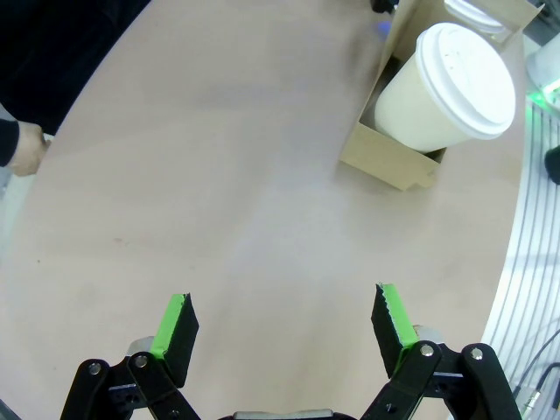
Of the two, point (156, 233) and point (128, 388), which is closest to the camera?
point (128, 388)
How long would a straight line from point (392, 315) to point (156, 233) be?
about 28.2 cm
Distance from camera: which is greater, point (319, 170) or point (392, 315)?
point (319, 170)
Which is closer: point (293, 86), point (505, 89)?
point (505, 89)
